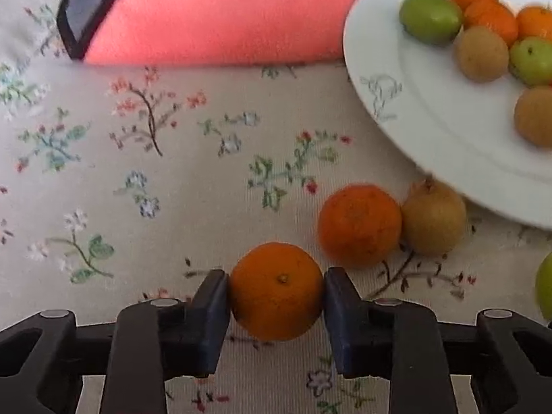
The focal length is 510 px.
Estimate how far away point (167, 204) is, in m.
0.21
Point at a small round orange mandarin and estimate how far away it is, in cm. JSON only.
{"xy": [277, 291], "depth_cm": 13.7}
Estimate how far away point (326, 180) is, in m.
0.22
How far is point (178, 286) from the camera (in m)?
0.19
